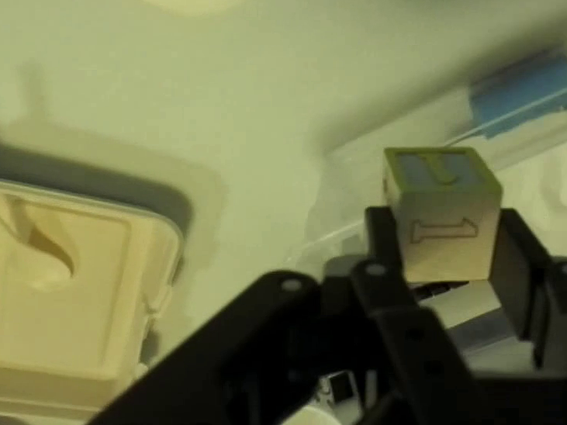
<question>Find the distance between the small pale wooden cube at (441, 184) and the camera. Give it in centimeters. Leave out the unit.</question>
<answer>15.4</answer>
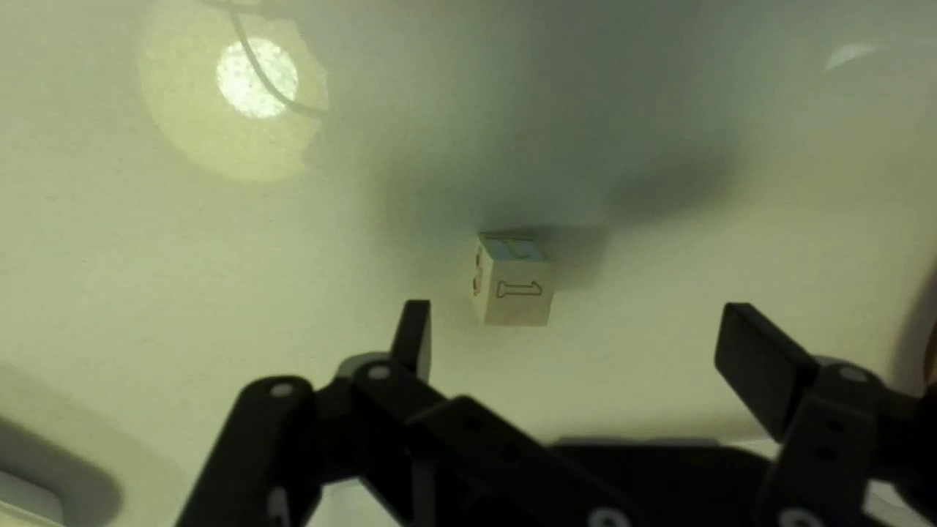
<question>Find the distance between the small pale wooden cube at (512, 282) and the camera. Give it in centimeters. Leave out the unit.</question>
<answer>21.6</answer>
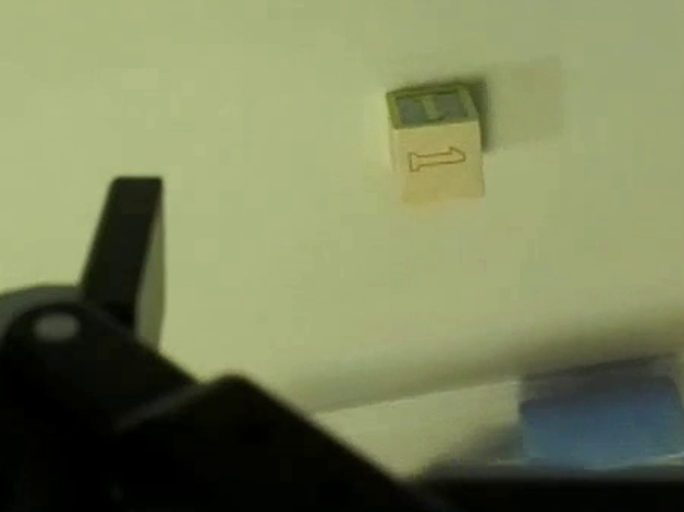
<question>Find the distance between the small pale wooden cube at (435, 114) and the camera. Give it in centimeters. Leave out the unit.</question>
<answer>38.1</answer>
